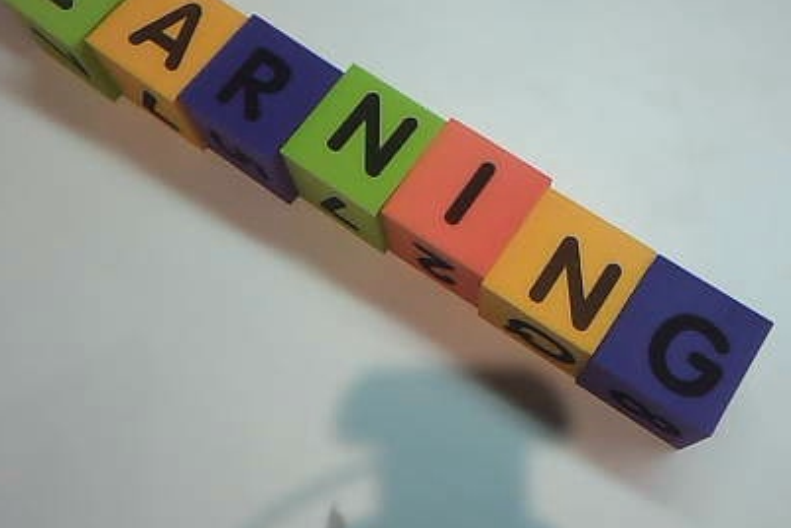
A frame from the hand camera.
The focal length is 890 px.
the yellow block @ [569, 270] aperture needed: 5.0 centimeters
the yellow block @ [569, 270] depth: 34.9 centimeters
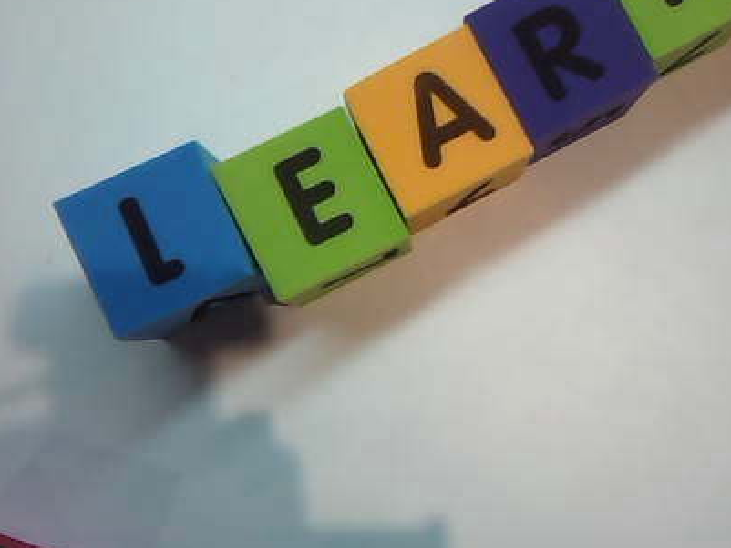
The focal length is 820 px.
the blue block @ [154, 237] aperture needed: 4.9 centimeters
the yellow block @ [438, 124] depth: 27.9 centimeters
